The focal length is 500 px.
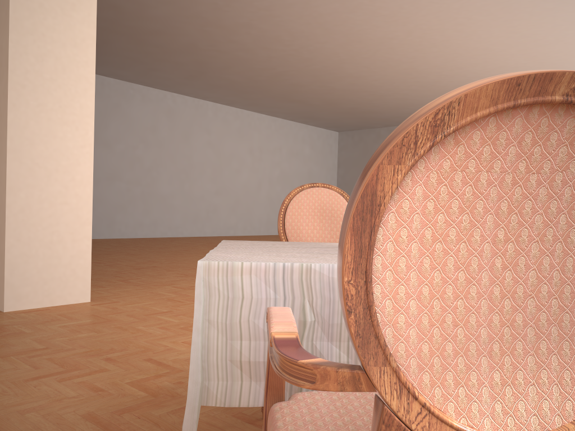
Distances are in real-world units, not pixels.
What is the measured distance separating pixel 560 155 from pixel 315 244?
1.24 metres

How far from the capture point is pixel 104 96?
1226cm

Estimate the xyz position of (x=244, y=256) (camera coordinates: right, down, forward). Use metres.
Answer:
(-0.10, 0.08, 1.17)

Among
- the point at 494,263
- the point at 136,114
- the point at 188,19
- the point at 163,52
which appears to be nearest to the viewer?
the point at 494,263

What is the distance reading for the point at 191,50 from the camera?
10.1 metres

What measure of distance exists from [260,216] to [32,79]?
1286cm

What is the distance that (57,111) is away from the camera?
386 centimetres

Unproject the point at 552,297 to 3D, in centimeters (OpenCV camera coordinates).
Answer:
(29, 8, 54)

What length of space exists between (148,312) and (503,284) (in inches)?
138

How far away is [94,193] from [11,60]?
8.96m

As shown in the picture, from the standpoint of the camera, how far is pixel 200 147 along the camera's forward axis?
47.7 feet

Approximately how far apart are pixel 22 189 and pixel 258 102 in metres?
11.5

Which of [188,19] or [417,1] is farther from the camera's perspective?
[188,19]

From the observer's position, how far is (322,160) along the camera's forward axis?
18874 millimetres

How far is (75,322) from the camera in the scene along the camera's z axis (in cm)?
337

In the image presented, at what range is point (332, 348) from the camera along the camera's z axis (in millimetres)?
1063

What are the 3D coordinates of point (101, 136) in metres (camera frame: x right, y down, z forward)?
(-4.57, -2.10, 12.22)

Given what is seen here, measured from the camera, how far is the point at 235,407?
78.2 inches

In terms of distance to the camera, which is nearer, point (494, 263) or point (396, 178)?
point (396, 178)

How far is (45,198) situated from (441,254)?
3.86 meters

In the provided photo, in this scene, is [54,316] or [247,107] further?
[247,107]

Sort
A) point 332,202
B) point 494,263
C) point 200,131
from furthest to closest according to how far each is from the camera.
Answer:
point 200,131 > point 332,202 > point 494,263

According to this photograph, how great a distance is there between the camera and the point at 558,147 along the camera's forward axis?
50cm
